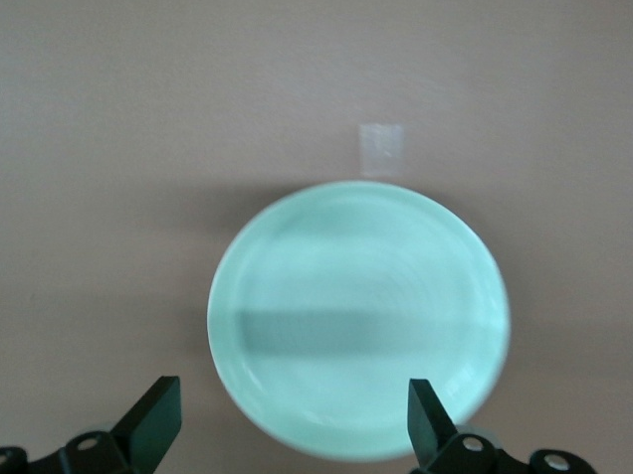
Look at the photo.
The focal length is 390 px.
the depth at the plate seen at <358, 318>?
1. 258 mm
2. 135 mm
1
What's the length of the vector from the plate seen at <358, 318> to the surface at <359, 375>?
1. 234 mm
2. 132 mm
3. 75 mm
4. 42 mm
4
Measure the surface at <23, 373> to the surface at <444, 360>, straight line.
1. 302 mm
2. 484 mm
1
Depth estimate for the surface at <447, 449>, please.
1. 101 mm
2. 34 mm
3. 58 mm
1
